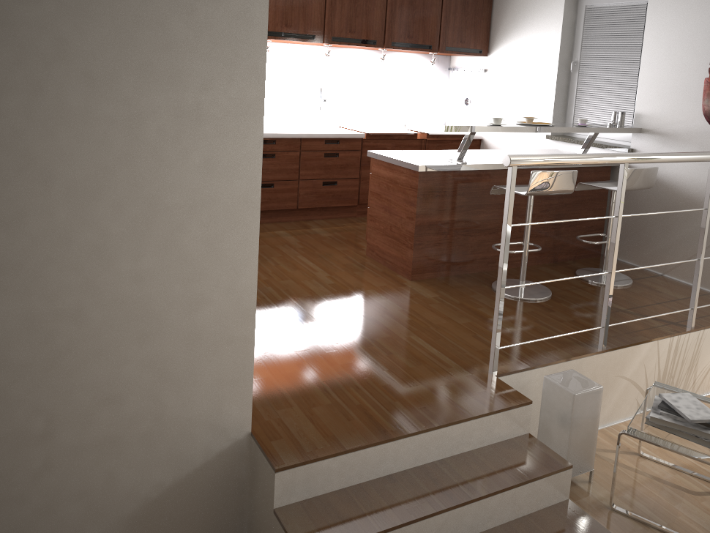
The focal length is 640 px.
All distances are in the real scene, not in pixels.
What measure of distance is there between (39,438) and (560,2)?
5084mm

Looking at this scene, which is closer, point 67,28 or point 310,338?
point 67,28

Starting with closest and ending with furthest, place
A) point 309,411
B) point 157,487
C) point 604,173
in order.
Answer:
point 157,487 < point 309,411 < point 604,173

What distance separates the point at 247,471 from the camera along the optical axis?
8.62 feet

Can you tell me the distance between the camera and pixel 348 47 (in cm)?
614

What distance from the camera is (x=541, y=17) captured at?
554 cm

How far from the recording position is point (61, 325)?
2113 millimetres

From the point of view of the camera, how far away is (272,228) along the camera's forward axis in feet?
17.9

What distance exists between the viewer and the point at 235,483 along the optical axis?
8.58ft

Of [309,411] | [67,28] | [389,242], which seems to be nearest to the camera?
[67,28]

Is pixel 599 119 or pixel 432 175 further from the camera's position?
pixel 599 119

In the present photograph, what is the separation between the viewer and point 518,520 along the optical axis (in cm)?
268

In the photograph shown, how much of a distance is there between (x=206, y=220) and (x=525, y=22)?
15.0 feet

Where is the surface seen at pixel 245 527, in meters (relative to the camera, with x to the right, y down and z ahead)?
(-0.43, 1.00, 2.70)

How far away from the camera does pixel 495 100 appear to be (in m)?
6.21

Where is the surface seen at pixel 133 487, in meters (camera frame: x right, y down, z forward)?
(-0.78, 0.76, 2.41)

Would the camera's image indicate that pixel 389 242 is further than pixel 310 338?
Yes

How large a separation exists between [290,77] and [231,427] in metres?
4.16

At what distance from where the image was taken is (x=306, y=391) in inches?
114

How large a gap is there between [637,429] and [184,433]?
6.13 feet

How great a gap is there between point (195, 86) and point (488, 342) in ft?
7.03

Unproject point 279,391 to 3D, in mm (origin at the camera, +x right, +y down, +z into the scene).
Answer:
(-326, 527, 2885)

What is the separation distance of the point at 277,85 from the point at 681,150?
349 cm
